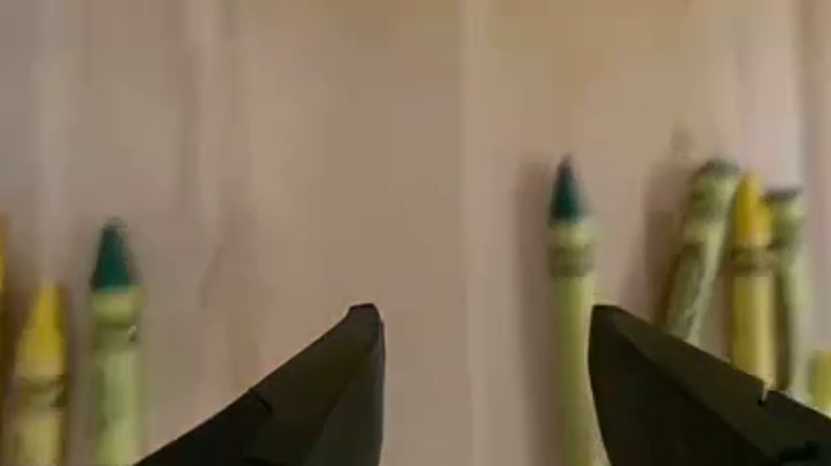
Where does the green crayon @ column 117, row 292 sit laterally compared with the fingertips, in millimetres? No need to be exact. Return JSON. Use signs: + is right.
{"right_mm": -76}

